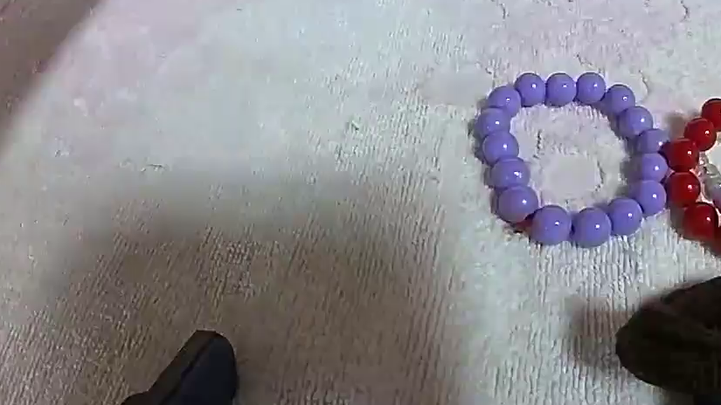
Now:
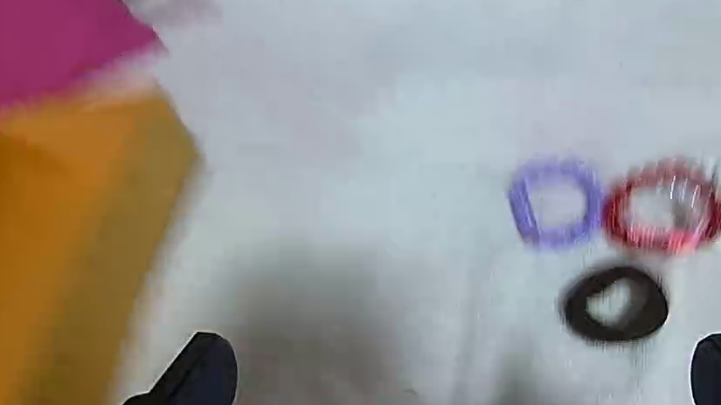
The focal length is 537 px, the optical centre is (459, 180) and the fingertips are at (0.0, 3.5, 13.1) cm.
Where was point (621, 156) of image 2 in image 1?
[664, 87]
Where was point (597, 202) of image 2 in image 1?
[649, 160]
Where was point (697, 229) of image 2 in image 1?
out of view
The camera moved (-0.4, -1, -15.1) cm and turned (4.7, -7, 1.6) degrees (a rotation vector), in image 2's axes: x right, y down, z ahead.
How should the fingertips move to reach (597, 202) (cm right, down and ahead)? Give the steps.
Same point in image 1: (649, 160)
Lens distortion: small
With the camera's turn undone = (649, 160) rotated by (-4.7, 7, -1.6) degrees = (727, 198)
Shift in x = 727 - 597 = 130 px
Pixels from centre = 727 - 459 = 268 px
Depth = (focal length * move right - pixels from centre * move ahead) / shift = (537 * (-0.4) - 268 * (-15.1)) / 130 = (-214.8 - (-4046.8)) / 130 = 3832 / 130 = 29.5 cm
Right of the camera: about 7.8 cm
Down from the camera: about 1.2 cm
From the fingertips = (right, down, depth) - fingertips = (7.8, 1.2, 29.5) - (0.0, 3.5, 13.1) = (7.8, -2.3, 16.4) cm
Would the fingertips close on that exact spot? no
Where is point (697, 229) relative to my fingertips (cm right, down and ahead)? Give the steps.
Same point in image 1: out of view, so can't triangulate
Depth by eye: about 25.8 cm
Right of the camera: about 12.3 cm
Down from the camera: about 2.5 cm
From the fingertips = (right, down, depth) - fingertips = (12.3, 2.5, 25.8) - (0.0, 3.5, 13.1) = (12.3, -1.0, 12.7) cm
Would the fingertips close on that exact spot? no
